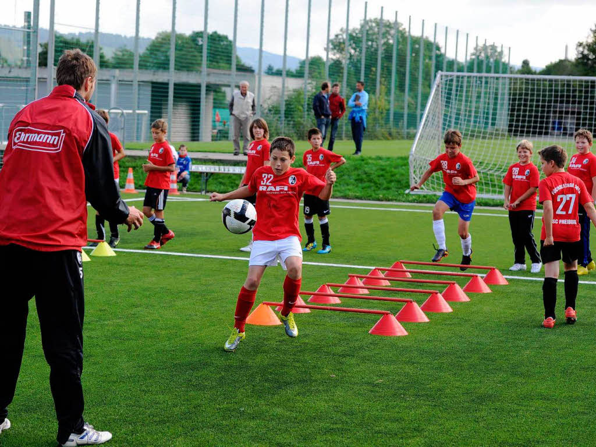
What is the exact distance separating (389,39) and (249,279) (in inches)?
1347

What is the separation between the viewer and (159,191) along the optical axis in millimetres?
11828

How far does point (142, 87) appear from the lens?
26.8 m

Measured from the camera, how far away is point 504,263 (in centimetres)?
1122

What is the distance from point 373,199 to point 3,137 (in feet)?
39.3

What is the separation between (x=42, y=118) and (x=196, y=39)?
25.3 metres

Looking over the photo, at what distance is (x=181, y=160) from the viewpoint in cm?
2173

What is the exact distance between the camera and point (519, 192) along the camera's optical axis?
34.8 ft

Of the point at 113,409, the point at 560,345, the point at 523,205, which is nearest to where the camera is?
the point at 113,409

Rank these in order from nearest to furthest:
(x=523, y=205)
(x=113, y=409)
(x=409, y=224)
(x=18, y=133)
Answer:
(x=18, y=133) < (x=113, y=409) < (x=523, y=205) < (x=409, y=224)

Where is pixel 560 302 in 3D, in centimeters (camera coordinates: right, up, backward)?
(290, -88, -828)

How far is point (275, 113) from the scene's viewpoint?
30.8 metres

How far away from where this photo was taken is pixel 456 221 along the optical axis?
54.1ft

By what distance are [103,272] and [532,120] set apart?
57.2ft

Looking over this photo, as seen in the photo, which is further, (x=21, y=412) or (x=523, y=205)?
(x=523, y=205)

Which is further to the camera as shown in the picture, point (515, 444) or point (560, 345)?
point (560, 345)

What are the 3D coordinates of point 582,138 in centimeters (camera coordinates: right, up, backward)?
(379, 113, -995)

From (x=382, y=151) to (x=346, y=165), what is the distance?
7370 millimetres

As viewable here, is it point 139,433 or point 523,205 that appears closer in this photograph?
point 139,433

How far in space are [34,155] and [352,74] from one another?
1308 inches

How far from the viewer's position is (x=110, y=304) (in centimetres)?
782

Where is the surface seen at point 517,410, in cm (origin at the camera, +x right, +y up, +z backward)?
(141, -120, -482)

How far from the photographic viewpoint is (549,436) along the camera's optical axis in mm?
4359
